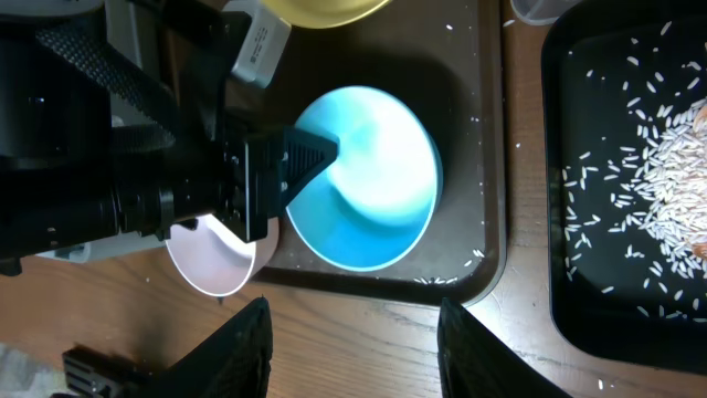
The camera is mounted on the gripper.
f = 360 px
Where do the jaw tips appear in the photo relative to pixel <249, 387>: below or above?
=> In the photo, the jaw tips are above pixel <249, 387>.
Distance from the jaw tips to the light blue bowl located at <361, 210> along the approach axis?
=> Measured along the approach axis, the fingertips are short of the light blue bowl located at <361, 210> by 18 centimetres.
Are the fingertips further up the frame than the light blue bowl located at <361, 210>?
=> No.
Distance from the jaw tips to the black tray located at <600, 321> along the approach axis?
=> Measured along the approach axis, the fingertips are short of the black tray located at <600, 321> by 10 centimetres.
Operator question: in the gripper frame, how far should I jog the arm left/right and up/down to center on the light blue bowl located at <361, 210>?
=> The sideways and vertical offset from the gripper's axis to the light blue bowl located at <361, 210> is 1 centimetre right and 5 centimetres down.
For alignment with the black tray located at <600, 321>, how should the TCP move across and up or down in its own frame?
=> To line the gripper up with the black tray located at <600, 321> in its own frame, it should move 15 centimetres right and 9 centimetres down.
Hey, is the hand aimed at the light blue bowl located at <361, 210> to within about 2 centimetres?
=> no
